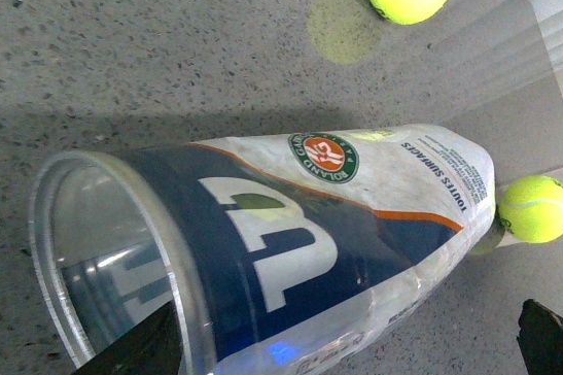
How much approach distance remains between the fingertips and the tennis ball located at (535, 207)? Measure in m.
The tennis ball located at (535, 207) is 0.267 meters ahead.
The tennis ball located at (535, 207) on the left side of the tool? Yes or no?
no
